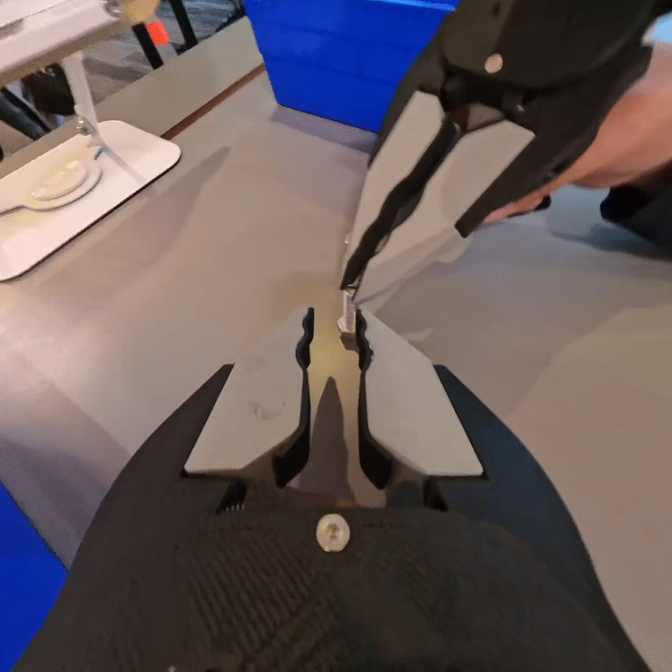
From this vantage point, how far off is the spot at 565,161, in meters?
0.106 m.
Say how far the spot at 323,176 is from the spot at 69,58. Use meters.
0.239 m.
From where the camera sits, does the spot at 323,176 lie nearer than the spot at 505,163?
No.
Depth comparison between the spot at 518,268 and the spot at 266,604: which is farther?
The spot at 518,268.
Can you see whether the spot at 69,58 or the spot at 57,4 is farther from the camera?
The spot at 69,58.
need distance the spot at 505,163 to the spot at 57,4
Use meters.
0.312 m.
